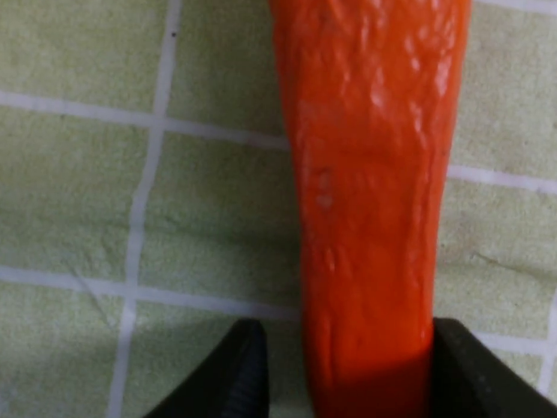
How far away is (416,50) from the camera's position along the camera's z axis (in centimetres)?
8.7

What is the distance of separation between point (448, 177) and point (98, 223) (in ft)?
0.256

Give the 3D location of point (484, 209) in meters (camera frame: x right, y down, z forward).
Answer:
(0.048, 0.000, 0.122)

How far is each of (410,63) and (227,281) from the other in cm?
6.2

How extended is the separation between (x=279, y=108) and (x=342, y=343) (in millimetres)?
54

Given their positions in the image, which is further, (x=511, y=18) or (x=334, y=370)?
(x=511, y=18)

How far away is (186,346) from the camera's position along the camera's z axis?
123mm

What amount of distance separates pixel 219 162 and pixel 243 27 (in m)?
0.030

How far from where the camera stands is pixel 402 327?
0.317 feet

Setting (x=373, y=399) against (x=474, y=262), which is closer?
(x=373, y=399)

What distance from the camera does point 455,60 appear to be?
0.293ft

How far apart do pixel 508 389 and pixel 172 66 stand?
9.2cm

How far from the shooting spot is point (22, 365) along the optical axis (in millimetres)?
122

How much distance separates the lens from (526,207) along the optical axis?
0.401ft

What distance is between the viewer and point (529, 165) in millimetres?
122

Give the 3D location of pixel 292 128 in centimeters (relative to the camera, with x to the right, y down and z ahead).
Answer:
(0.2, -1.4, 9.3)

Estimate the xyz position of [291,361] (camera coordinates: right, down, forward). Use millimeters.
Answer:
(3, 35, 123)

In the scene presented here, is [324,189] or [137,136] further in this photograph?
[137,136]

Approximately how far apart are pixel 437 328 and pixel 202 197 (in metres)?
0.057

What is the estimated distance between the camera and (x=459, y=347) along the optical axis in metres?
0.097

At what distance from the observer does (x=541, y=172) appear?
0.122 meters
